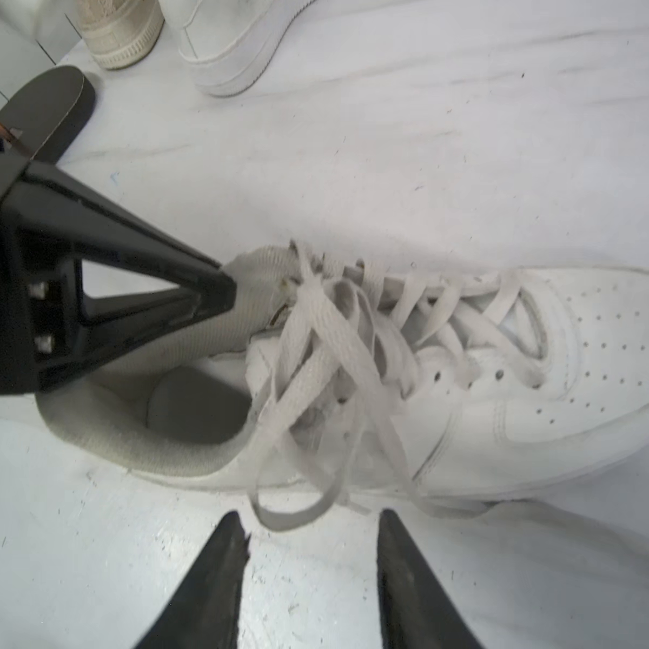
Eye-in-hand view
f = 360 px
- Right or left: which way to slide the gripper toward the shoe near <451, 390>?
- right
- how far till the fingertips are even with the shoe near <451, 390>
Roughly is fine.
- approx. 7 cm
